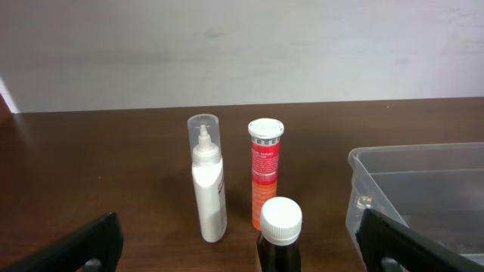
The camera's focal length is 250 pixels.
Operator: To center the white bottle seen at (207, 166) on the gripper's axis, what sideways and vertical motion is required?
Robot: Aligning the claw with the white bottle seen at (207, 166) in the gripper frame takes 34 millimeters left and 61 millimeters down.
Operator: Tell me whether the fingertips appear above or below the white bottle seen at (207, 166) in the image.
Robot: The fingertips appear below the white bottle seen at (207, 166) in the image.
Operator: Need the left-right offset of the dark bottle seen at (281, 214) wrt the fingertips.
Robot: The sideways correction needed to align the end effector with the dark bottle seen at (281, 214) is 29 millimeters right.
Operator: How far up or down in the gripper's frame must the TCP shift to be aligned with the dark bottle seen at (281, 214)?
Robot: The up/down offset of the dark bottle seen at (281, 214) from the tool axis, in the gripper's frame, is 55 millimeters down.
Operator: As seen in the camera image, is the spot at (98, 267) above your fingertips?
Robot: No.
